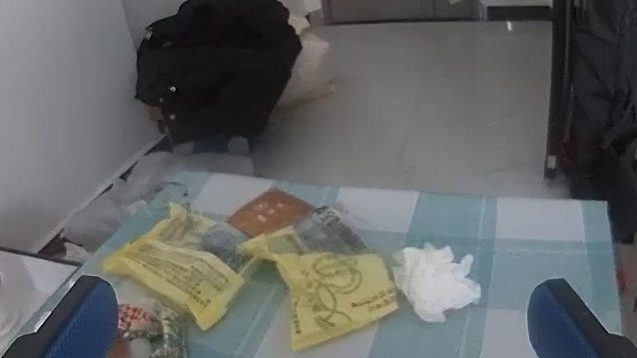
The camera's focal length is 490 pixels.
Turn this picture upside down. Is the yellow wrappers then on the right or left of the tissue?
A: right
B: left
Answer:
A
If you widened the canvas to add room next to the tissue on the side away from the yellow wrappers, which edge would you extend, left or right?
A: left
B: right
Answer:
B
